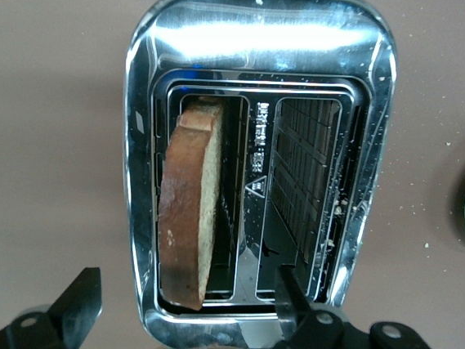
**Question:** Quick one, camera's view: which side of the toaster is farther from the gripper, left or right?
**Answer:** Right

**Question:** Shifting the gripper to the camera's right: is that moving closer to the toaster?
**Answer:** Yes

